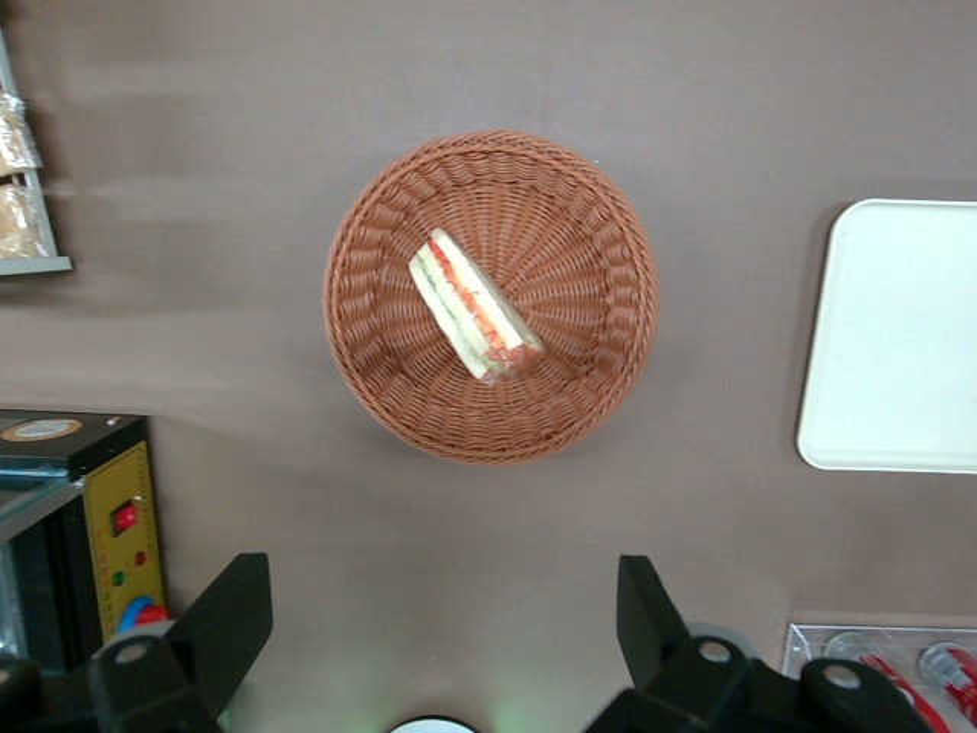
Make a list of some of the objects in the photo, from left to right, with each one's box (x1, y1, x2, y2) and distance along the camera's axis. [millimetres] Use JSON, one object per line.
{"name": "black and yellow machine", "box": [0, 409, 166, 673], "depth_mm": 525}
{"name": "gray metal rack", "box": [0, 31, 72, 276], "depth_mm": 537}
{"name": "brown wicker basket", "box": [324, 131, 658, 463], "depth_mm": 551}
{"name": "wrapped sandwich", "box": [409, 229, 543, 383], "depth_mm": 462}
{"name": "white tray", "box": [797, 200, 977, 473], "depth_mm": 585}

